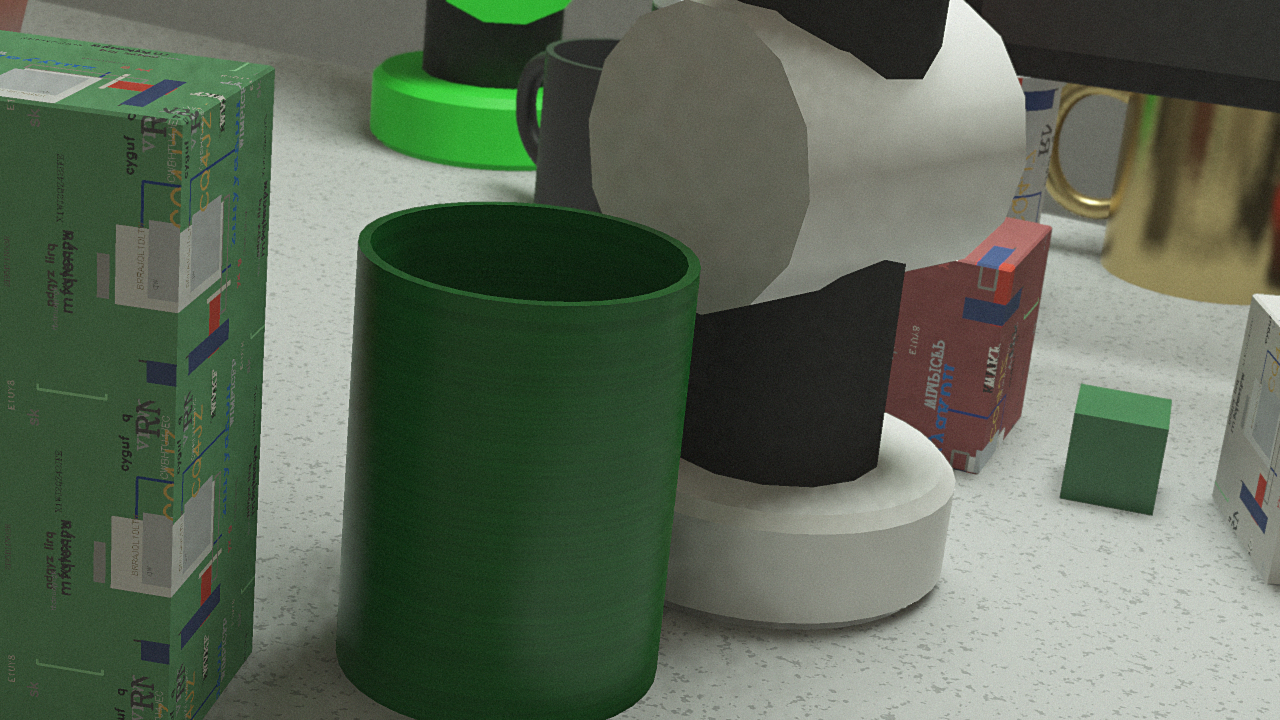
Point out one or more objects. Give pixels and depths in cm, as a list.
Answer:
- mug (512, 459): 50.9 cm

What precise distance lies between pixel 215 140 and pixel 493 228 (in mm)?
114

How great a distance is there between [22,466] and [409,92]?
0.566 metres

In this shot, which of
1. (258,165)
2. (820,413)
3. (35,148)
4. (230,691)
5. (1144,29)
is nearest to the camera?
(35,148)

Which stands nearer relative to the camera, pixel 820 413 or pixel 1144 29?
pixel 820 413

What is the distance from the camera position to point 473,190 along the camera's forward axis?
99.5 centimetres

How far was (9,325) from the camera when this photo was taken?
0.472m

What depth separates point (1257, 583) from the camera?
66.3 centimetres

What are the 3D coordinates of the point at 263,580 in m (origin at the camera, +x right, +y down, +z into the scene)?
(-0.104, 0.061, 0.600)

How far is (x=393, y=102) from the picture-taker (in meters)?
1.035

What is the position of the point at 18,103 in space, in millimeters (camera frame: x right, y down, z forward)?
(-131, -54, 455)

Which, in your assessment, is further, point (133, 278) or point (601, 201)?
point (601, 201)

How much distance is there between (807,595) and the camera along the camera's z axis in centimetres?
59.5

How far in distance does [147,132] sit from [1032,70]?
44.1 centimetres

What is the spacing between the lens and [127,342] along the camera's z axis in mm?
469

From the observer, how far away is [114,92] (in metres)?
0.468

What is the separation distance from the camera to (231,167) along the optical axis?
486 mm

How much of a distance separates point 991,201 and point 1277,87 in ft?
0.764
